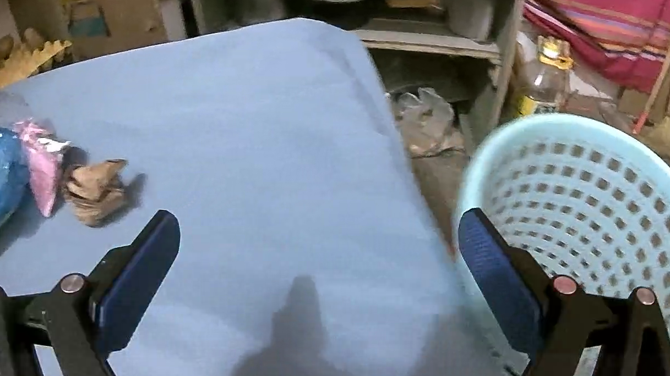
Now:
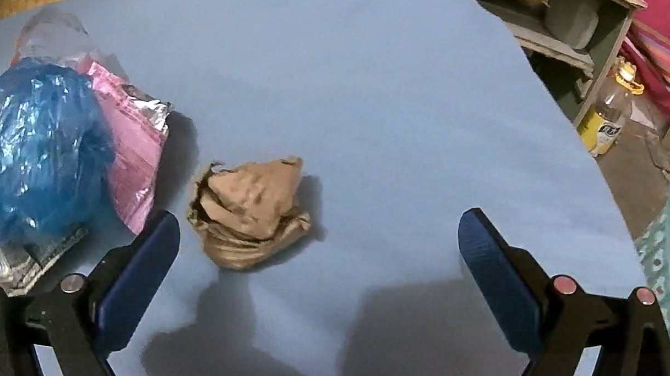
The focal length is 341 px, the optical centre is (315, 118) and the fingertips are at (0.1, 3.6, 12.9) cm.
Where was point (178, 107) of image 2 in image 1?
[79, 145]
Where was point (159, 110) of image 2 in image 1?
[61, 145]
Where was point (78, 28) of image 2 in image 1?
[21, 102]
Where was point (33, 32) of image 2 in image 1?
out of view
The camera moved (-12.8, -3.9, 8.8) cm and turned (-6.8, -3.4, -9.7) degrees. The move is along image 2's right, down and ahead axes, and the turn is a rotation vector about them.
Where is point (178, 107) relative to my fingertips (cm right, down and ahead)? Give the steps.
In image 1: (79, 145)
Lens distortion: too large to triangulate
Estimated depth ≈ 20.8 cm
Right of the camera ≈ -8.9 cm
Down from the camera ≈ -0.7 cm
From the fingertips = (right, down, depth) − fingertips = (-8.9, -0.7, 20.8) − (0.1, 3.6, 12.9) = (-9.0, -4.3, 7.9) cm
Would closing now pinch that exact spot? no
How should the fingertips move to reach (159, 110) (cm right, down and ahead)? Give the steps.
In image 1: (61, 145)
Lens distortion: too large to triangulate
Estimated depth ≈ 15.7 cm
Right of the camera ≈ -7.8 cm
Down from the camera ≈ -0.4 cm
From the fingertips = (right, down, depth) − fingertips = (-7.8, -0.4, 15.7) − (0.1, 3.6, 12.9) = (-7.9, -4.0, 2.8) cm
Would closing now pinch that exact spot? no
